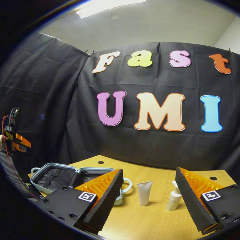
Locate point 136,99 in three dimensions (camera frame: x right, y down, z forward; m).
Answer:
(0.124, -0.183, 0.830)

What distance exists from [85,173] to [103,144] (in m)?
0.406

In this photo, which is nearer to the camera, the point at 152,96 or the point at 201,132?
the point at 201,132

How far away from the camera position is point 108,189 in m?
0.090

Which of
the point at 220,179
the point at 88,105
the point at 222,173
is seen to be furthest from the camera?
the point at 88,105

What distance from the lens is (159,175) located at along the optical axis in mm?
602

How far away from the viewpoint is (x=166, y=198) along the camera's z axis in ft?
1.172

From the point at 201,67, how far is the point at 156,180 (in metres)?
1.110

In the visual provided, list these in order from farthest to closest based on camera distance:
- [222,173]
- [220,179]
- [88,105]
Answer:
[88,105] → [222,173] → [220,179]

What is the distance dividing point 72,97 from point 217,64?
5.356 feet

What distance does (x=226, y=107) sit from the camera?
1.591 ft

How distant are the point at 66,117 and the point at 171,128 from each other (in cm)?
112.2

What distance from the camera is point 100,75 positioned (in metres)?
1.093

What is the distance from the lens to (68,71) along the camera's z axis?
3.712 feet

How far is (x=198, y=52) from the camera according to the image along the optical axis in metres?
0.663

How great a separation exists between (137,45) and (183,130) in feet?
4.112

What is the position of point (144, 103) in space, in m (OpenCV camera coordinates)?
(0.182, -0.142, 0.796)

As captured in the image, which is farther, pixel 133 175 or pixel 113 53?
pixel 113 53

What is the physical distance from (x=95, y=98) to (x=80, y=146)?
0.596m

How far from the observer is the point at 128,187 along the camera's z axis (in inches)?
17.97

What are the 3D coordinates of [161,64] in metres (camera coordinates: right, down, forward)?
(0.350, -0.597, 0.822)

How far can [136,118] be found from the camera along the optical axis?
0.806 m

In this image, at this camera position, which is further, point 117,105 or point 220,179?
point 117,105
